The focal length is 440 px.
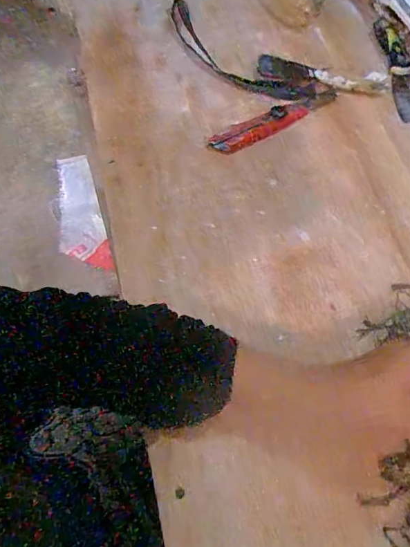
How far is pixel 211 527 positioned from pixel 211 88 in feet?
1.587

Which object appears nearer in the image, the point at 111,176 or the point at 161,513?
the point at 161,513

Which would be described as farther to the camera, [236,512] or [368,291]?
[368,291]

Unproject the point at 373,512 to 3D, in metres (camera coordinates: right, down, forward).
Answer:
(0.135, 0.191, 0.353)

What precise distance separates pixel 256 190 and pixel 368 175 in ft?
0.447

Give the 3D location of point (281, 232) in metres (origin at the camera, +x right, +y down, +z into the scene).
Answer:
(0.082, -0.044, 0.466)

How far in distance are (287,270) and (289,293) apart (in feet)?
0.083

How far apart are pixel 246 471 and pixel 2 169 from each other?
4.582ft

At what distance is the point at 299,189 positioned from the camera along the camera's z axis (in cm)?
49.4

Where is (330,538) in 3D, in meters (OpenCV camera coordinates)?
(0.097, 0.206, 0.343)

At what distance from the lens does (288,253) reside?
456 mm

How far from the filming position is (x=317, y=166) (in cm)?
51.1

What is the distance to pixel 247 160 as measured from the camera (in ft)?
1.678

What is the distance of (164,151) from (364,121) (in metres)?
0.254

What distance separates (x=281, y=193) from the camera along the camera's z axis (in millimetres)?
491

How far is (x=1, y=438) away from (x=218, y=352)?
7.89 inches

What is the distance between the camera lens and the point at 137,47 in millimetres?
638

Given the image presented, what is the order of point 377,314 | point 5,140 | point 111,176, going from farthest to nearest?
point 5,140
point 111,176
point 377,314

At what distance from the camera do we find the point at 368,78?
0.569 metres

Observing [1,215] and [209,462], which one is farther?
[1,215]

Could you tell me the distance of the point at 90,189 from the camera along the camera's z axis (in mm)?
1503

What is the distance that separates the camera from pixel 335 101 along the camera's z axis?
562mm

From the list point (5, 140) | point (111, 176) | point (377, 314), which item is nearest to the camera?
point (377, 314)
